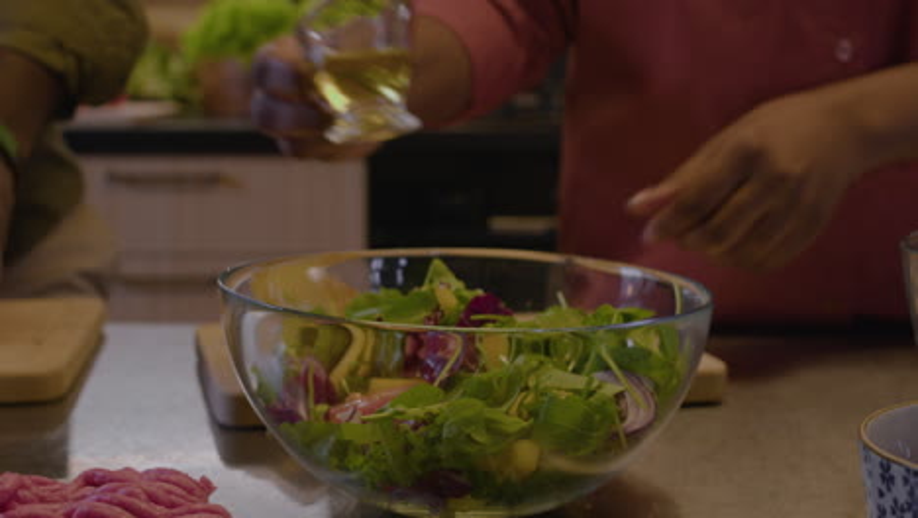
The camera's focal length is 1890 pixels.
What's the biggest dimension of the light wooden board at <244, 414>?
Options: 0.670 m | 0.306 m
0.306 m
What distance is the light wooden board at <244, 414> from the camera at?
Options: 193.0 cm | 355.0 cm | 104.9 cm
104.9 cm
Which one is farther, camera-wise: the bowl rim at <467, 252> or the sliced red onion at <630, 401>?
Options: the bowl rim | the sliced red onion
the bowl rim
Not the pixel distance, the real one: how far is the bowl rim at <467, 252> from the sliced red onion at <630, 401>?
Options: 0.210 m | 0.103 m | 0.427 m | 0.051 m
0.210 m
